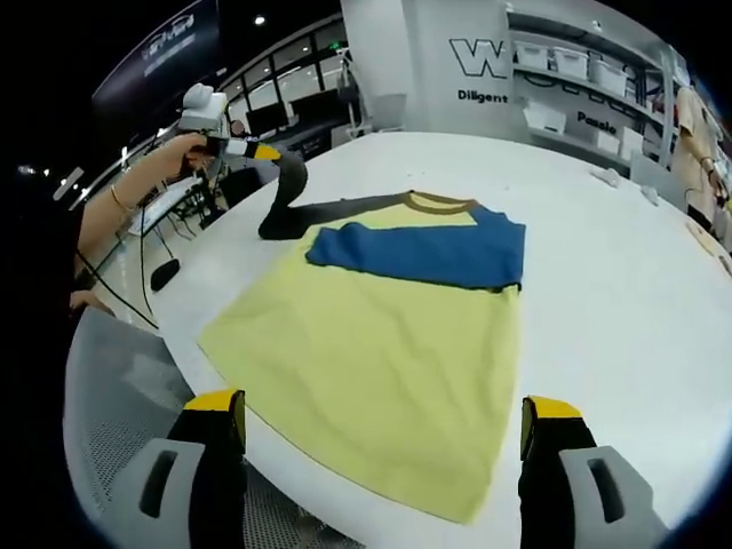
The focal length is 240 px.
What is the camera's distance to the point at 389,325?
0.797 feet

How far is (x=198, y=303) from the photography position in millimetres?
321

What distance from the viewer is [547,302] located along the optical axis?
23.0cm

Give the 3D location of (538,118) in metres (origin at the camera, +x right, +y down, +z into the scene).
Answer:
(1.352, -1.435, 1.344)

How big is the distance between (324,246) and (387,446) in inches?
10.83

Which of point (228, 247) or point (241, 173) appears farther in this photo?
point (241, 173)

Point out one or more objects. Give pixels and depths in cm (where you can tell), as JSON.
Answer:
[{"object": "sleeve", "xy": [286, 200]}, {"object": "grey mesh chair", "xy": [114, 402]}, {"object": "T-shirt", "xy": [378, 343], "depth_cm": 23.0}, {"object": "white table", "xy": [618, 275]}, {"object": "blue chest band", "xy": [423, 252]}]

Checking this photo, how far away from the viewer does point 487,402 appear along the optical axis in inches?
6.72

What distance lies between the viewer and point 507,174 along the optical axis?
19.50 inches

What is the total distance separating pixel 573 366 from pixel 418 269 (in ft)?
0.694

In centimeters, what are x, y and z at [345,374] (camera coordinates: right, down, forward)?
(-3.1, 8.1, 21.1)

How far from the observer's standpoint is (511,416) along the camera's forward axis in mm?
158

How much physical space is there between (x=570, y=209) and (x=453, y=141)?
0.584 metres

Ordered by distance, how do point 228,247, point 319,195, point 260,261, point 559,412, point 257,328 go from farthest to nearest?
point 319,195, point 228,247, point 260,261, point 257,328, point 559,412

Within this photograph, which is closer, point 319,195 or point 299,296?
point 299,296

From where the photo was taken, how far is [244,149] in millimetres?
274

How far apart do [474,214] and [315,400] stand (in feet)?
1.148

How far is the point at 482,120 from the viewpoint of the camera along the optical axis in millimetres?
1911
